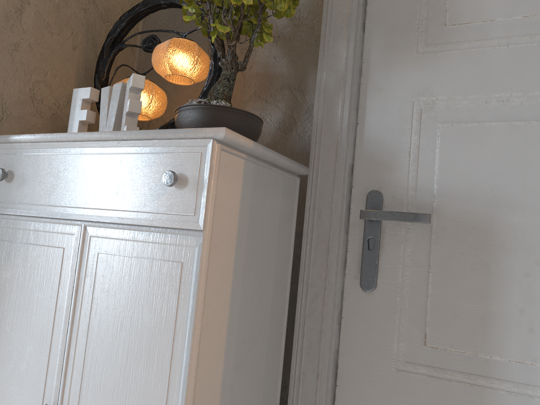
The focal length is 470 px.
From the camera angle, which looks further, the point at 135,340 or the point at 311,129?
the point at 311,129

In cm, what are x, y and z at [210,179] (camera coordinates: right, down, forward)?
(-13, -4, 78)

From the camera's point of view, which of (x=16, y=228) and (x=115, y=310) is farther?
(x=16, y=228)

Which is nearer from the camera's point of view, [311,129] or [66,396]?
[66,396]

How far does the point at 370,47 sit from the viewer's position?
112cm

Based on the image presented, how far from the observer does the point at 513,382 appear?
2.98 feet

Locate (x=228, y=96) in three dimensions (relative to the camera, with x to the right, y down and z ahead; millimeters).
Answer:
(-136, -232, 1023)

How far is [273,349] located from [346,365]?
174 millimetres

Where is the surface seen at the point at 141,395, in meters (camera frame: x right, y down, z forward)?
(-0.25, 0.33, 0.80)

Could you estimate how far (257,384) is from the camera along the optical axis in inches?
37.5

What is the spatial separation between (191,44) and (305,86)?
301 mm

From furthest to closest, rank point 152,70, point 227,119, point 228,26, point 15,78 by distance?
point 152,70
point 15,78
point 228,26
point 227,119

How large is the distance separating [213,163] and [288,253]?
0.35 meters

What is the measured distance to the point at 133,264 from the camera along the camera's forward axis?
84 cm

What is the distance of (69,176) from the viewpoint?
0.94 meters

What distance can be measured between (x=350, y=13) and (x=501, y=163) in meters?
0.50

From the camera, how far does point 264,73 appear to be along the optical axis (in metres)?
1.27

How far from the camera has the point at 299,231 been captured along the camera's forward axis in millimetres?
1165

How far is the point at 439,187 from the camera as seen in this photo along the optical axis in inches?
39.8

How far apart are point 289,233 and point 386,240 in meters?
0.22

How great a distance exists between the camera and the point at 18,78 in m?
1.14

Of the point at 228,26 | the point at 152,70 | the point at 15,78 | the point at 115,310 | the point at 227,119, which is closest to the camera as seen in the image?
the point at 115,310

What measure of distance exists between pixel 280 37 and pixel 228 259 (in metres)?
0.70
